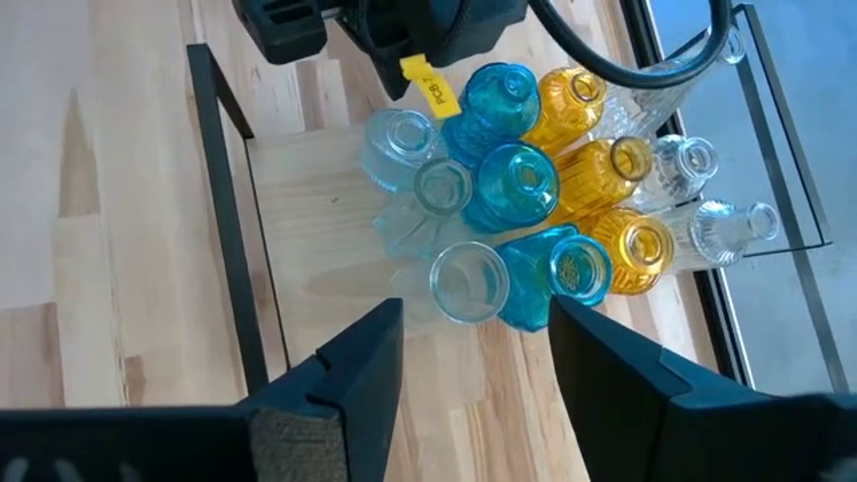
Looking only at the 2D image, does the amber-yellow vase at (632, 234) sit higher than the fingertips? yes
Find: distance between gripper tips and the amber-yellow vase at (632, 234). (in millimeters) 262 mm
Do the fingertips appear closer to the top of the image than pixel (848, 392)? yes
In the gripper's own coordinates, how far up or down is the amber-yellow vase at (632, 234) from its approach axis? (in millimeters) down: 56 mm
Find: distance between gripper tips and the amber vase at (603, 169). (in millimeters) 261 mm
